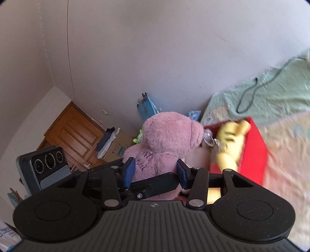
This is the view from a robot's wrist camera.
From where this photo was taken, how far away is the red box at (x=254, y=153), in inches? Its depth is about 9.1in.
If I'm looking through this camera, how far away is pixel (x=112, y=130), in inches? It's roughly 59.7in from the lens.
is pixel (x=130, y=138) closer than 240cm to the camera yes
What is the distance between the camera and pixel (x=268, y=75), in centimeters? Maybe 42.8cm.
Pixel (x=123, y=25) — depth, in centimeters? 66.9cm.
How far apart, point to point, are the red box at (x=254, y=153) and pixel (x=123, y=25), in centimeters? ~84.8cm
